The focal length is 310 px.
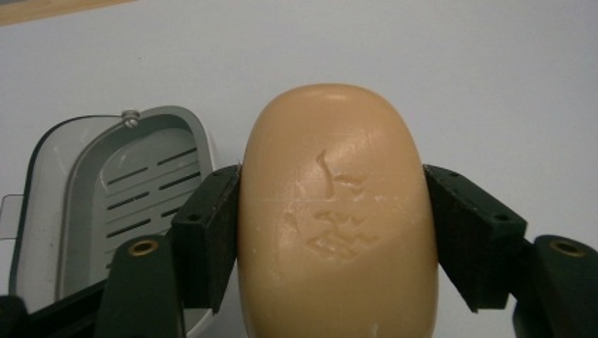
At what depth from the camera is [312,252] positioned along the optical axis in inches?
2.92

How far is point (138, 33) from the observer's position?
0.28 m

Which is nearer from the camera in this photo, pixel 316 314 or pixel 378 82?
pixel 316 314

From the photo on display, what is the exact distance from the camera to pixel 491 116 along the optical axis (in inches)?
10.00

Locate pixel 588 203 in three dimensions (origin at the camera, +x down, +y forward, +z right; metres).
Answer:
(0.025, 0.216, 0.207)

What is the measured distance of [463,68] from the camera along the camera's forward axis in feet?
0.93

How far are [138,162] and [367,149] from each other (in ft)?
0.48

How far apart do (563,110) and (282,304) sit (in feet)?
1.03

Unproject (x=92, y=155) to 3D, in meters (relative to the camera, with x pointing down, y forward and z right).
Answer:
(-0.007, 0.173, -0.117)

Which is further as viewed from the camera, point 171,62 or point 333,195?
point 171,62

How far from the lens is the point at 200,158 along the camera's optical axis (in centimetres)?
15.6

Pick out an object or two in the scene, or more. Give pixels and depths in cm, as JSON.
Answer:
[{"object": "grey soap dish", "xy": [106, 204], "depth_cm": 16.9}]

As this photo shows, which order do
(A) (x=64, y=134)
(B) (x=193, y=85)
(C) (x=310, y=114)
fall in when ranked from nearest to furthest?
(C) (x=310, y=114) < (A) (x=64, y=134) < (B) (x=193, y=85)

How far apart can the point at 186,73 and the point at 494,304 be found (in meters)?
0.26

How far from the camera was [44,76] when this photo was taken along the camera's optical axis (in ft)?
0.82

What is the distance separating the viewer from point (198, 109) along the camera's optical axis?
0.24 m

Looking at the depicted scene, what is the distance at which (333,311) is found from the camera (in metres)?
0.07

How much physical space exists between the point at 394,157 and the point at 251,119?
16.9 centimetres
